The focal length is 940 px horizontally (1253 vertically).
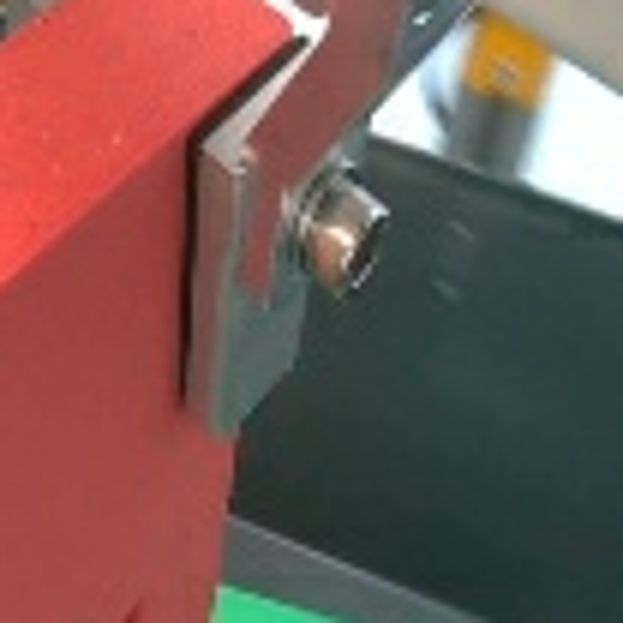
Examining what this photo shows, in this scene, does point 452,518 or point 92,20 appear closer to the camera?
point 92,20

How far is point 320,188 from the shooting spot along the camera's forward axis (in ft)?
0.39

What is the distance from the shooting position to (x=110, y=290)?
116 millimetres

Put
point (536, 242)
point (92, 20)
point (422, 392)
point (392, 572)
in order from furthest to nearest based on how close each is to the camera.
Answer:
1. point (392, 572)
2. point (422, 392)
3. point (536, 242)
4. point (92, 20)

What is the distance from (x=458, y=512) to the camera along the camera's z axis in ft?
1.43

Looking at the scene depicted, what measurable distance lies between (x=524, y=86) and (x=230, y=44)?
32.1cm

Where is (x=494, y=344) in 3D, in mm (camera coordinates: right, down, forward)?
(73, 11, 408)

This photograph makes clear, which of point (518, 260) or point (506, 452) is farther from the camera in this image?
point (506, 452)

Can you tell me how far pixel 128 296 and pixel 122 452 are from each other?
0.077 feet

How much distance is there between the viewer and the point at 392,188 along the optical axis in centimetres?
39.6

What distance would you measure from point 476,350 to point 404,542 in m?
0.08

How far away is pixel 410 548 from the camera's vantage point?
44.7 cm

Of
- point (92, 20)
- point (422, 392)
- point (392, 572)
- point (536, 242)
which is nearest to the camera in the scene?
point (92, 20)

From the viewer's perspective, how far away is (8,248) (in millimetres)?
102

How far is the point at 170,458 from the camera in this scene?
149 mm

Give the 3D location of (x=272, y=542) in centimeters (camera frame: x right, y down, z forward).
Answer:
(-1.9, 8.4, 45.5)

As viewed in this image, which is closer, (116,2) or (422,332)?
(116,2)

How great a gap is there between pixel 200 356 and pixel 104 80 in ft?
0.11

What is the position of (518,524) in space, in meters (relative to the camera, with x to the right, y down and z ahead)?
(0.090, 0.072, 0.433)

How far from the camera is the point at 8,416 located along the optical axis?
10.9cm

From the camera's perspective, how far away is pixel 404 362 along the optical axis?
1.370 ft
